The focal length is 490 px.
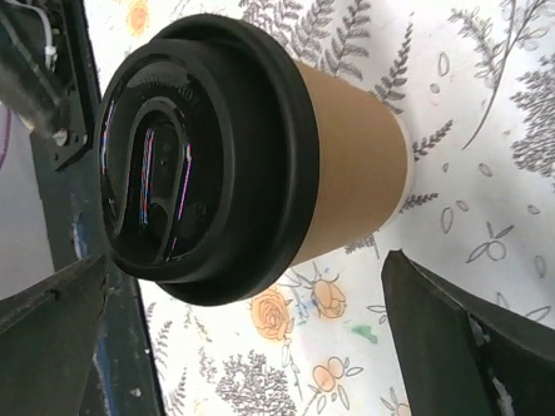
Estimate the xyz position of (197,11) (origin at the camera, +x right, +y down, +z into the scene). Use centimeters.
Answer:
(-4.7, -11.5, 28.4)

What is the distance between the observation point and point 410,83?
7.90 inches

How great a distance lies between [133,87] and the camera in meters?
0.147

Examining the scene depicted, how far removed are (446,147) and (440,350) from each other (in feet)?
0.343

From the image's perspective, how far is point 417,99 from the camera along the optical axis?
0.653 ft

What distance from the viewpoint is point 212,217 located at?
0.127 m

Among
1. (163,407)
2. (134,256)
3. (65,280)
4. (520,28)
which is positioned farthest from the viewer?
(163,407)

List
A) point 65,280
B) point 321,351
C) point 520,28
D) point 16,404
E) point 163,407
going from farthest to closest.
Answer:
1. point 163,407
2. point 321,351
3. point 520,28
4. point 65,280
5. point 16,404

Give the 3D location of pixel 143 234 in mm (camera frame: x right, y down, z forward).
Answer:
(-41, 8, 150)

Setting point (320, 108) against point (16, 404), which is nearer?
point (16, 404)

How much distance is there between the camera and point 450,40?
189 mm

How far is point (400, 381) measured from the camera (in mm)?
210

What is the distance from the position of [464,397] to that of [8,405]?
0.085m

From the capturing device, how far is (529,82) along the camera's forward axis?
0.173m

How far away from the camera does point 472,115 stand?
0.609ft

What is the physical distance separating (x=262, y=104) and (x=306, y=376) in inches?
6.40

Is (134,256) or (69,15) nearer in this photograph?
(134,256)

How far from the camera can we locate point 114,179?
0.515ft

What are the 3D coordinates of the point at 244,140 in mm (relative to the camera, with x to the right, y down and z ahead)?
(-8, -16, 120)

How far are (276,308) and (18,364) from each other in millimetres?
173

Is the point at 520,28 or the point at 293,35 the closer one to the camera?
the point at 520,28

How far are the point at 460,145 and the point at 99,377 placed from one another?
0.323 meters

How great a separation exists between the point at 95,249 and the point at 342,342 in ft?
0.763
